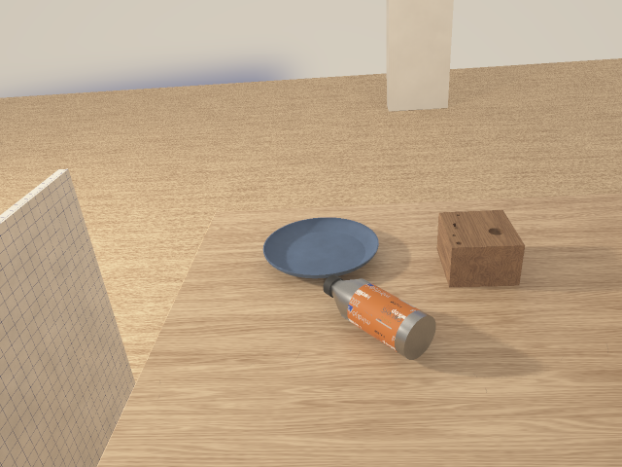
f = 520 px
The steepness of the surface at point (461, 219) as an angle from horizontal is 1 deg.
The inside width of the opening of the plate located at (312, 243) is 7.5 inches.
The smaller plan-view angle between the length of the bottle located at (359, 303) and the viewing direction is 37 deg.
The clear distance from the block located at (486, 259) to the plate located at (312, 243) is 3.8 inches.
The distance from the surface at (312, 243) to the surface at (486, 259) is 11.7 inches.
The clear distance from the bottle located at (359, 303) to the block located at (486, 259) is 4.6 inches.
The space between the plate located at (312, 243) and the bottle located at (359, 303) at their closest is 1.2 inches.
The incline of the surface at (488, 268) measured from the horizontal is 90 deg.
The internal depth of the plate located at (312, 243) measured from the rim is 0.7 inches.
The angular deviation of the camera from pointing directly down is 62 deg.
